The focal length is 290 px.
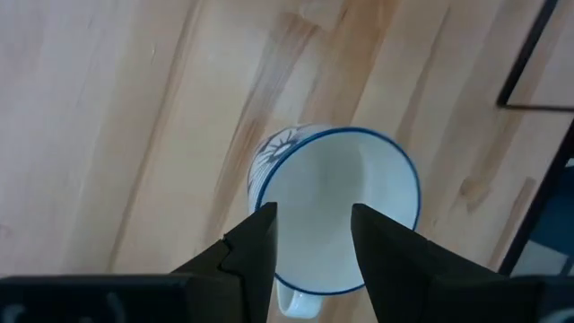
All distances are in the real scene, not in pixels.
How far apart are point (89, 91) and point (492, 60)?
36.7 centimetres

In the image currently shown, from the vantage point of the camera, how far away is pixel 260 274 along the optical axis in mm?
73

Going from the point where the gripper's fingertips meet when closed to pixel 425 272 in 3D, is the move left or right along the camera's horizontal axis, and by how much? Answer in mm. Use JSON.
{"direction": "right", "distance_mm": 18}

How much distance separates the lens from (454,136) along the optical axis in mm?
298

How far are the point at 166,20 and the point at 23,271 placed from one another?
0.20 metres

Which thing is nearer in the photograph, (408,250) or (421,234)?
(408,250)

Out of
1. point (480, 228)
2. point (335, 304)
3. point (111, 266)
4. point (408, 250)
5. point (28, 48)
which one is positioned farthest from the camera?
point (480, 228)

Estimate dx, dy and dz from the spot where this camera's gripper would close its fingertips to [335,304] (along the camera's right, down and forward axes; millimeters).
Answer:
(35, 119, 176)

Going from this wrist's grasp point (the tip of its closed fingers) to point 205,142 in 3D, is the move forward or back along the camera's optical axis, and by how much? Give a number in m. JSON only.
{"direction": "forward", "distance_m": 0.117}

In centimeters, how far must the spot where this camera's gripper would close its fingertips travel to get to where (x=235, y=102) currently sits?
14.6

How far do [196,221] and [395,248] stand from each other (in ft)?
0.63

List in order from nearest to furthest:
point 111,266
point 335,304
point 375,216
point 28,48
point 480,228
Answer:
point 375,216, point 28,48, point 111,266, point 335,304, point 480,228

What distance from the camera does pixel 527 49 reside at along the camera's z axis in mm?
308

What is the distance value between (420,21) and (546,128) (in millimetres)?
211

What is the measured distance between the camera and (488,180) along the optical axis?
1.053 ft

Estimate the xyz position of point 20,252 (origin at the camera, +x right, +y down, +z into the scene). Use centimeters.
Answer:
(-18.8, 6.2, 20.1)

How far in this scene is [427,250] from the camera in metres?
0.07

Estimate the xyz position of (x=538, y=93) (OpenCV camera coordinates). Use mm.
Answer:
(278, -79, 322)

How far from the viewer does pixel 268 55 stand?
23.0 cm

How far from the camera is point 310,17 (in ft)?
0.78

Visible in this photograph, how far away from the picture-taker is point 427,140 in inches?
11.39

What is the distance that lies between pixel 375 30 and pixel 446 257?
238 mm

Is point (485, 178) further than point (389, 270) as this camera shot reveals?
Yes

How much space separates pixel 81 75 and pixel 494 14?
37.2cm

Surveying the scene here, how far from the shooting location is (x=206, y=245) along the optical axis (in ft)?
0.78

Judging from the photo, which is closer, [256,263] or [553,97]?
[256,263]

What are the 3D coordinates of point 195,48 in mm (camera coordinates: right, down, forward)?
(-70, -85, 214)
